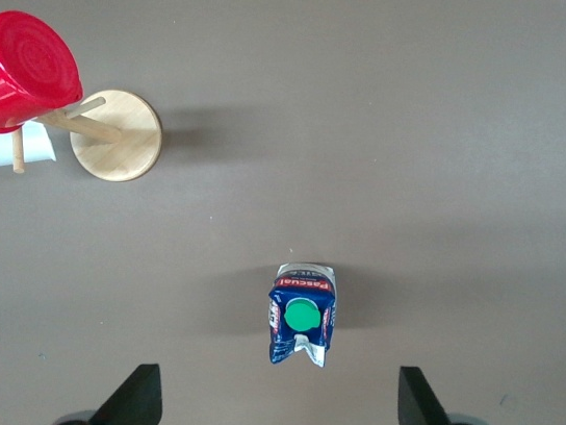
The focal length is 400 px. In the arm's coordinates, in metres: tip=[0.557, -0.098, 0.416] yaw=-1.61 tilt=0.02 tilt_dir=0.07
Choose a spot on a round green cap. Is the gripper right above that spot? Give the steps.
Round green cap: pixel (303, 316)
Where the gripper would land: (296, 280)
Gap right in the picture ≈ 0.007 m
Gap up in the picture ≈ -0.030 m
Picture right, in the arm's axes = (cos(yaw), sin(yaw)) = (cos(-1.61), sin(-1.61)) = (-0.039, -0.999)
Picture up, in the arm's axes = (-sin(yaw), cos(yaw)) = (0.999, -0.039)
Move = gap right × picture right + gap up × picture up = 0.007 × (-0.039, -0.999) + (-0.030) × (0.999, -0.039) = (-0.030, -0.006) m
Target = tip + move = (0.557, -0.098) + (-0.030, -0.006) = (0.527, -0.104) m
Length of the move = √((-0.030)² + (-0.006)²) = 0.031 m
Lined up (within 0.02 m)? 0.031 ≥ 0.02, so no
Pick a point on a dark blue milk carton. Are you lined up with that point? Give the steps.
Dark blue milk carton: pixel (303, 295)
Where the gripper would land: (296, 280)
Gap right in the picture ≈ 0.007 m
Gap up in the picture ≈ -0.011 m
Picture right, in the arm's axes = (cos(yaw), sin(yaw)) = (cos(-1.61), sin(-1.61)) = (-0.039, -0.999)
Picture up, in the arm's axes = (-sin(yaw), cos(yaw)) = (0.999, -0.039)
Move = gap right × picture right + gap up × picture up = 0.007 × (-0.039, -0.999) + (-0.011) × (0.999, -0.039) = (-0.011, -0.007) m
Target = tip + move = (0.557, -0.098) + (-0.011, -0.007) = (0.546, -0.105) m
Length of the move = √((-0.011)² + (-0.007)²) = 0.013 m
Lined up (within 0.02 m)? 0.013 < 0.02, so yes
